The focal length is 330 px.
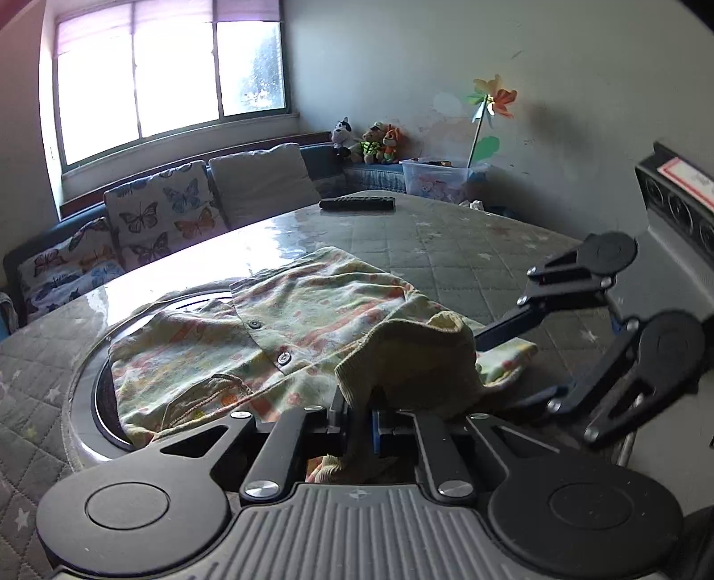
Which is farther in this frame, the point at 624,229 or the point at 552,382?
the point at 624,229

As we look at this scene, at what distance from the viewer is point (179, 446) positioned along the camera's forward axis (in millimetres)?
74

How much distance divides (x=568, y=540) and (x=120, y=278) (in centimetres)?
65.7

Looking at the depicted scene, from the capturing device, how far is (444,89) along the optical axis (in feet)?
5.082

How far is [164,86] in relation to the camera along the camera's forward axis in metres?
1.813

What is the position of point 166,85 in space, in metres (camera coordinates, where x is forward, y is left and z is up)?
(1.818, 1.531, 1.803)

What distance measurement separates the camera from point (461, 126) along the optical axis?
160.3 centimetres

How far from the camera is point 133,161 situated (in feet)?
5.969

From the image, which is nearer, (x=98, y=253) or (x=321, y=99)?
(x=98, y=253)

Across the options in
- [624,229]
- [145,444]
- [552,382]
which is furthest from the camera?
[624,229]

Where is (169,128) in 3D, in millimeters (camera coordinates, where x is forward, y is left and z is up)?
(2017, 1513, 1475)

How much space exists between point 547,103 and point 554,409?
5.554ft

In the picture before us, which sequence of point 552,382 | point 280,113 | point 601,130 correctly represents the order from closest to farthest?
point 552,382 → point 601,130 → point 280,113

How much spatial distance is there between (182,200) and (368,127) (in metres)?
1.370

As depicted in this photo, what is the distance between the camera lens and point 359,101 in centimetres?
203.9

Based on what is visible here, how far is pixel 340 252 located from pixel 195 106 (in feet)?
8.689

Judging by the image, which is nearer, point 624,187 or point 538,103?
point 624,187

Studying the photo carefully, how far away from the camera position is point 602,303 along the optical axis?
0.167 m

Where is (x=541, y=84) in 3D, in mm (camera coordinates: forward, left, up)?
(1143, -879, 1115)

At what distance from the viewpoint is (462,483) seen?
0.062m

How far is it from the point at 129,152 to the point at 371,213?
226.5 cm

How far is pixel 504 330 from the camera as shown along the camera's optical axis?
0.213m

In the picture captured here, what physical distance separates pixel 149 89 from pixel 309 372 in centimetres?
283.6
